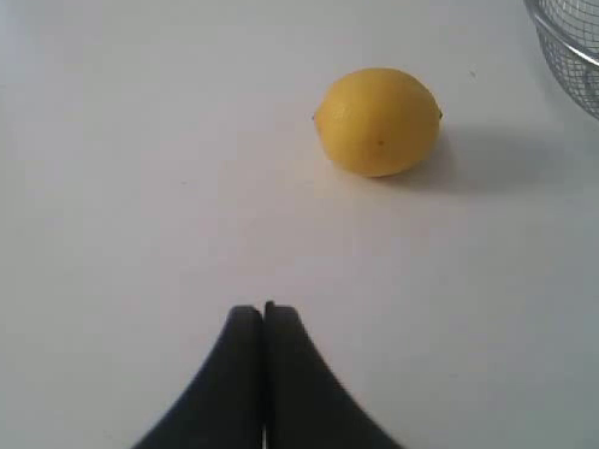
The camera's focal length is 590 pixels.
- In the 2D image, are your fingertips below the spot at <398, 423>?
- no
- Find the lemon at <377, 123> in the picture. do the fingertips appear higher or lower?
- lower
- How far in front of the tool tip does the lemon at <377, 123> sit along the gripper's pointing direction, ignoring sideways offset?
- 17.3cm
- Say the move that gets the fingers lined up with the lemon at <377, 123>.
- 5.7cm right / 0.3cm up
